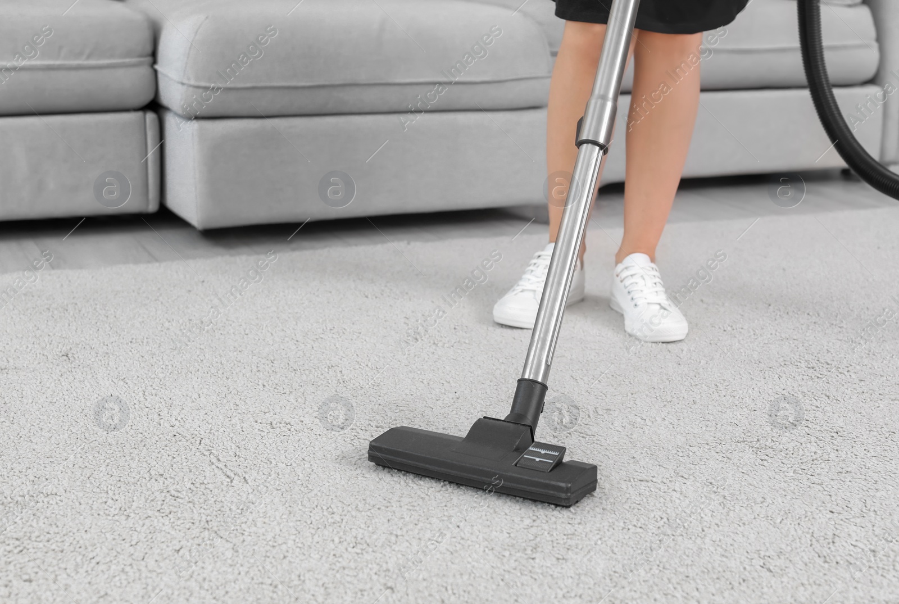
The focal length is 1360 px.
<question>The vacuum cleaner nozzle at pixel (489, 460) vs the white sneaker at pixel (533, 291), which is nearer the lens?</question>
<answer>Should be the vacuum cleaner nozzle.</answer>
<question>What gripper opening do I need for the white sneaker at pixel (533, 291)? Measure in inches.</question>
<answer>About 3.5 in across.</answer>
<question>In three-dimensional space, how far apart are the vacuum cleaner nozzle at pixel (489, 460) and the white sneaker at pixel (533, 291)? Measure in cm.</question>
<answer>My estimate is 60.5 cm.</answer>
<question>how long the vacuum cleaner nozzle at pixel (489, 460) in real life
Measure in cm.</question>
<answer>I'd guess 27.3 cm.</answer>
